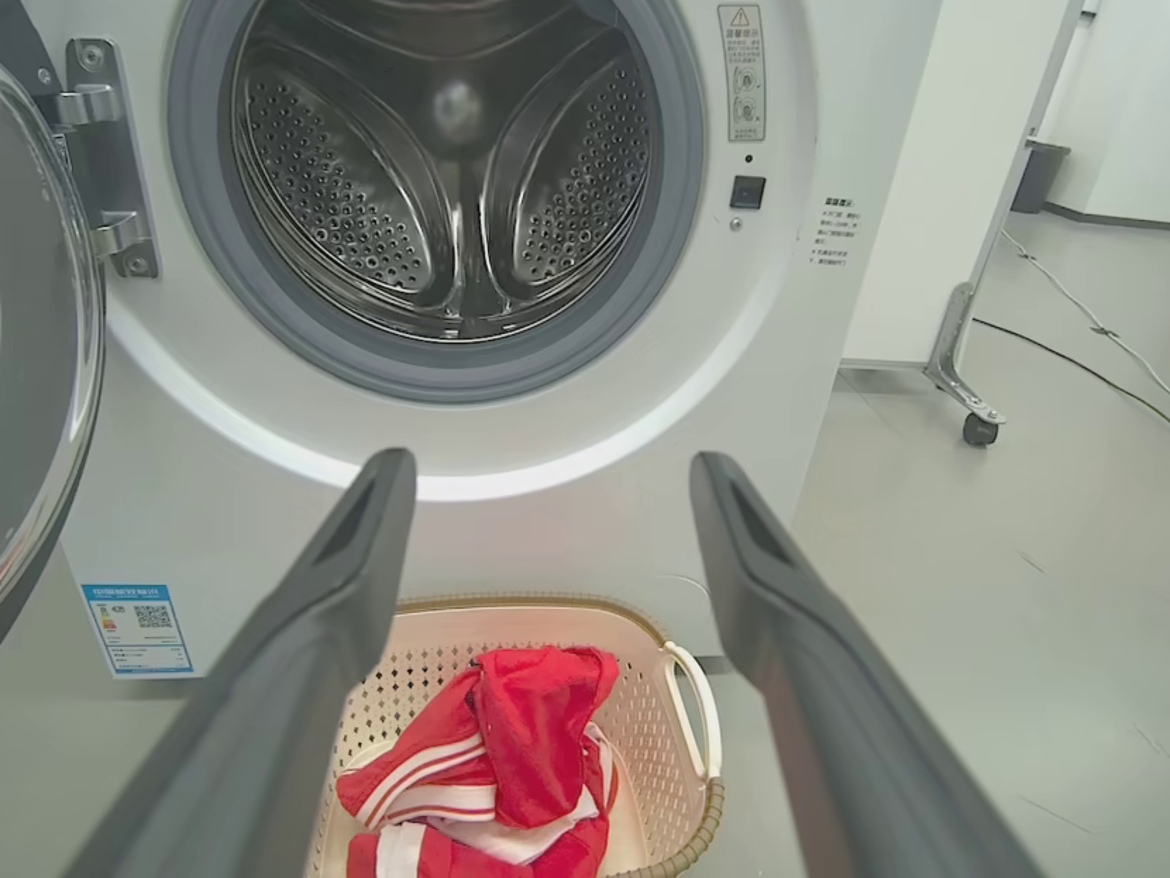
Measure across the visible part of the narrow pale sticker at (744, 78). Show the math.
Actual size ≈ 7.7 cm
Endpoints: (739, 5), (750, 141)
Size in pixels = √((750 − 739)² + (141 − 5)²) = 136 px
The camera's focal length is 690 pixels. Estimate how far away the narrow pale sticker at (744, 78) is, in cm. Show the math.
Depth = focal length × actual size ÷ size in pixels = 690 × 7.7 ÷ 136 = 39.1 cm
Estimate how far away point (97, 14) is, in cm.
35.7
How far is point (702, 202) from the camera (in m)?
0.45
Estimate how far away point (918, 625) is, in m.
0.76
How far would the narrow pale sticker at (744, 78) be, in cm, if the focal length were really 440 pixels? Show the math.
Depth = focal length × actual size ÷ size in pixels = 440 × 7.7 ÷ 136 = 24.9 cm
